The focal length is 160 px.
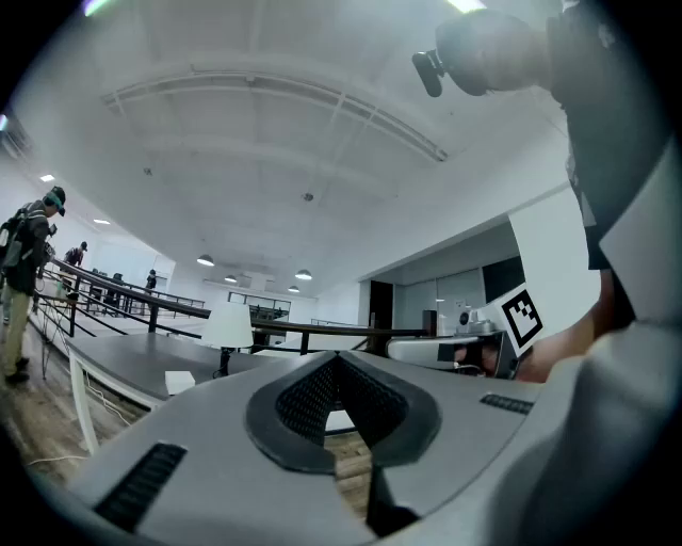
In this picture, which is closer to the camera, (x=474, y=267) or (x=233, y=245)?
(x=474, y=267)

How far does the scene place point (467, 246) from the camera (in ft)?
10.236

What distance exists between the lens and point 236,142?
2051 mm

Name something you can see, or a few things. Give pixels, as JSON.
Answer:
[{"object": "packet", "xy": [179, 381]}]

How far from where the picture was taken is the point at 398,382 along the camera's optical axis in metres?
0.060

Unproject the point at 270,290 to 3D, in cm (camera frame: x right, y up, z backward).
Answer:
(-296.2, -77.6, -671.0)

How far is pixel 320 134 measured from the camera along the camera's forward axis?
6.721 ft

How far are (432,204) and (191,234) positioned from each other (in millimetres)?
6568

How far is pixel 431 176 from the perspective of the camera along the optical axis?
216.1cm

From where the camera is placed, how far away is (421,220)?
2290mm

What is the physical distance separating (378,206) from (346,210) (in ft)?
2.526

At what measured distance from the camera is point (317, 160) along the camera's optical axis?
8.303 ft

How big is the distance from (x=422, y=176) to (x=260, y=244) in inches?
196.77

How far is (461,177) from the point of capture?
162.3cm

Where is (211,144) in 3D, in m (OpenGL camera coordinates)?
(-2.293, 2.340, -1.982)

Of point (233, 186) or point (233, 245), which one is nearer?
point (233, 186)

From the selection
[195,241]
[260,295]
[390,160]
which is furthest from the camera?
[260,295]

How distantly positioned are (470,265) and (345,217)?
3.212 m
